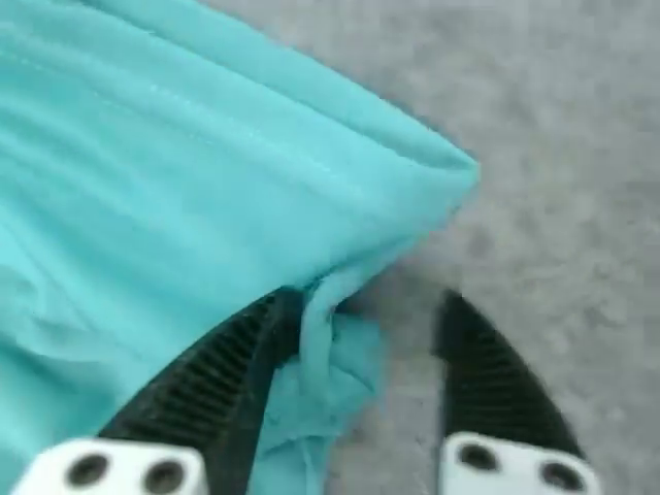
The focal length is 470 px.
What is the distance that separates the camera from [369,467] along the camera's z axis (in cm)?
15.7

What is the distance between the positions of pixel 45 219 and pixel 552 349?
14.0 cm

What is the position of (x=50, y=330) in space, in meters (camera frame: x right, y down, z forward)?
(-0.076, 0.025, 0.131)

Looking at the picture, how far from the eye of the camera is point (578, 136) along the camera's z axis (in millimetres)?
107

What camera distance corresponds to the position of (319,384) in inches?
4.96

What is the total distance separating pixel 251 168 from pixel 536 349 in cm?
9.4

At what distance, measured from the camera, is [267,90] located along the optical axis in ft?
0.335

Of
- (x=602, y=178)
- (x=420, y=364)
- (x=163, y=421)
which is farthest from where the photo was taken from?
(x=420, y=364)

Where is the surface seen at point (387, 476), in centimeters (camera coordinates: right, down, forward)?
(2.1, 7.9, 15.8)

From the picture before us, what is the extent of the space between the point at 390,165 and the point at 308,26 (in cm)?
3.4

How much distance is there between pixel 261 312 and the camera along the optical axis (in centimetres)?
11.4

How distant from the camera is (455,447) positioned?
76mm

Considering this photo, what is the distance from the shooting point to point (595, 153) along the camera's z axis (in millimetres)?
108

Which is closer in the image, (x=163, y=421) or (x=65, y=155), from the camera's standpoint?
(x=163, y=421)

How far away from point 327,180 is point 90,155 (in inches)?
2.22

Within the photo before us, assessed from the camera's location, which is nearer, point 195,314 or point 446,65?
point 446,65

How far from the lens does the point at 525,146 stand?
10.8 centimetres

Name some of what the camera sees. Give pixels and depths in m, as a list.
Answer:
- teal shirt (206, 165): 0.111 m
